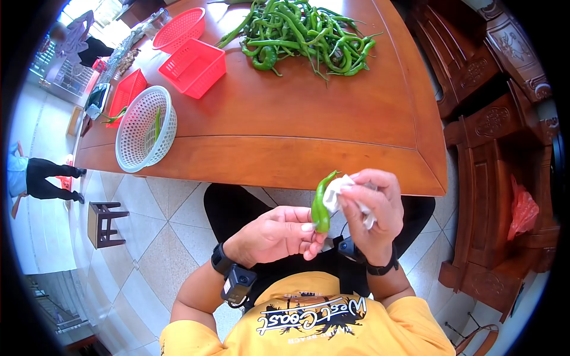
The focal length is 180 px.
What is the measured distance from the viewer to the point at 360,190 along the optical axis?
0.169 meters

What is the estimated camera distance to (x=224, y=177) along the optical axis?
12.01 inches

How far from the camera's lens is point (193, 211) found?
0.872 metres

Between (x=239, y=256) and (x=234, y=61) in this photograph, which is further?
(x=234, y=61)

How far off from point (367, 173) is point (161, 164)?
1.256ft

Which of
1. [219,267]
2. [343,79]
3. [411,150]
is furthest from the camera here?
[343,79]

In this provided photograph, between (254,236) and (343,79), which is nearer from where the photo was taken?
(254,236)

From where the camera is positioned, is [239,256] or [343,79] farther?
[343,79]

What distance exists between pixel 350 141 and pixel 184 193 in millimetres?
908

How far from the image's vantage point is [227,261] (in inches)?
9.22

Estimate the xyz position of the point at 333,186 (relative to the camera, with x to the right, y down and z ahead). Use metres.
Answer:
(0.049, 0.009, 0.189)

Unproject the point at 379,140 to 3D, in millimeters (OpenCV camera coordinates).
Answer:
(163, -67, 290)

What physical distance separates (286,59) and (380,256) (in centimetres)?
38.8

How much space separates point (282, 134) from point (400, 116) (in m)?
0.233

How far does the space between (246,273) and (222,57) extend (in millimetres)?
374

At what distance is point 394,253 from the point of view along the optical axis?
232 mm

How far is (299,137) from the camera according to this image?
30.1 centimetres

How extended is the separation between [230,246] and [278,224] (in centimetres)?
8.4

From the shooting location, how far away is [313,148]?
0.295 metres

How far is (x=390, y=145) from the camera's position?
0.937 feet

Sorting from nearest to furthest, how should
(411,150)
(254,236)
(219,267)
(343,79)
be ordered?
(254,236) → (219,267) → (411,150) → (343,79)

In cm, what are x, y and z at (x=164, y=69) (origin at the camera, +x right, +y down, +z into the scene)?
(-29.5, -26.2, 30.6)

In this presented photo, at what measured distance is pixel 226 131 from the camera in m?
0.315
